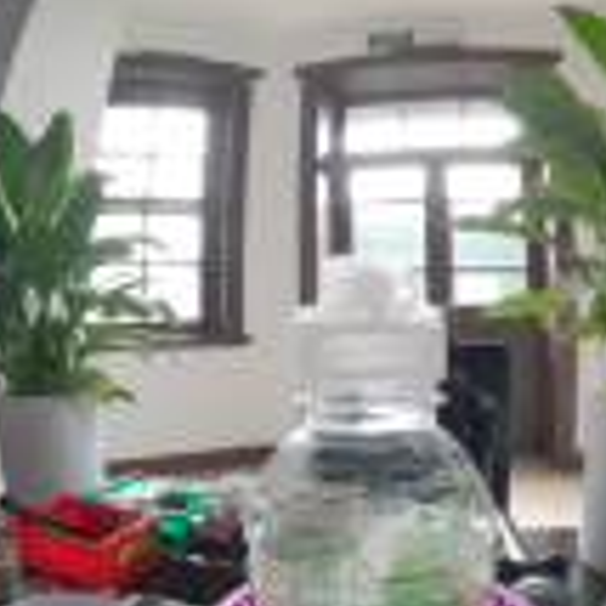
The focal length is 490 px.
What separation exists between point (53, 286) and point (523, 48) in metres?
3.41

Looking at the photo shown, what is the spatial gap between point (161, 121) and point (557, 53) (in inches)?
110.98

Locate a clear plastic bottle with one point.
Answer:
(370, 540)

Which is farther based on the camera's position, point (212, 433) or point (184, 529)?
point (212, 433)

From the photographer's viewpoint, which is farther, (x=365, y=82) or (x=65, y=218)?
(x=365, y=82)

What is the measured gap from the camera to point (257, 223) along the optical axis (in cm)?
340.3

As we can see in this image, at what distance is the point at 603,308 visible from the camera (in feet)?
1.22

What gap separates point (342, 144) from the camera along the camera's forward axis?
3554 mm

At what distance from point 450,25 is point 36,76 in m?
2.82

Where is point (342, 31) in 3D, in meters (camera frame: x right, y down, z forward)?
(0.220, -2.055, 3.294)

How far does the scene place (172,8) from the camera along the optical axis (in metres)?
2.88

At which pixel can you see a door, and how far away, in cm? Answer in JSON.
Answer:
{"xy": [427, 201], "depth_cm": 333.1}

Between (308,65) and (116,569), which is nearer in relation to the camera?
(116,569)

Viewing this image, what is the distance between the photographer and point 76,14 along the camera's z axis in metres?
1.34

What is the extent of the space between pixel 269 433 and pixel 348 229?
153.9 centimetres

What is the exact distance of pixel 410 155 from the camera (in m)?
3.35

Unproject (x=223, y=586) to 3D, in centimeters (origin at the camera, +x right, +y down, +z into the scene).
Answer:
(-7.2, 22.5, 35.2)

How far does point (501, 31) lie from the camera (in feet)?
9.53

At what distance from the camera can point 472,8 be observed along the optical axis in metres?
2.83
